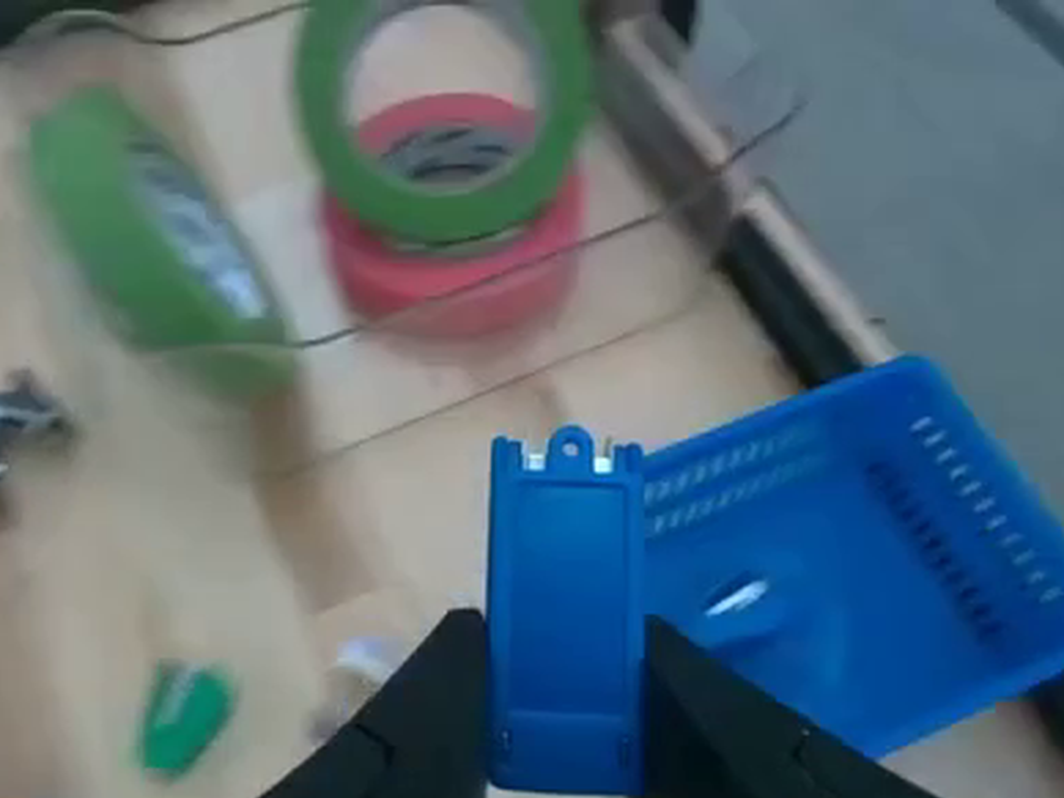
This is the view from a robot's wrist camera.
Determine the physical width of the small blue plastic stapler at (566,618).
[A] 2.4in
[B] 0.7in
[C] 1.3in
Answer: B
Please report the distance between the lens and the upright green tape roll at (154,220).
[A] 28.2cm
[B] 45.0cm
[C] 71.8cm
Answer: A
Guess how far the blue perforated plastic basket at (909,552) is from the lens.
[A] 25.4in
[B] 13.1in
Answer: B
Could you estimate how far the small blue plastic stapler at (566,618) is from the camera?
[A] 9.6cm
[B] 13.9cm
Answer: A
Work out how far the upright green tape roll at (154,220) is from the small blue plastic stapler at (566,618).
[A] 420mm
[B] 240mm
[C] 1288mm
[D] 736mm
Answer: B
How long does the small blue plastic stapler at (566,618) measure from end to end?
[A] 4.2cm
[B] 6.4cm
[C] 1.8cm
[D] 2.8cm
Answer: A
